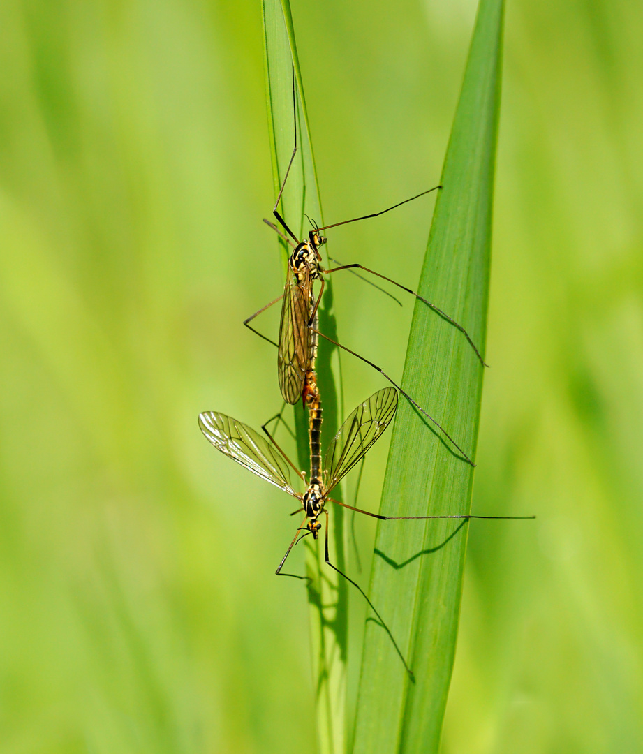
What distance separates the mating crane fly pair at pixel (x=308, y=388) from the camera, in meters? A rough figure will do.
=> 0.06 meters
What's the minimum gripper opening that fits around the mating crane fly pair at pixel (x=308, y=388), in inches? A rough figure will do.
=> 1 inch
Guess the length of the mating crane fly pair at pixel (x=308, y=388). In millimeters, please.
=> 59 millimeters
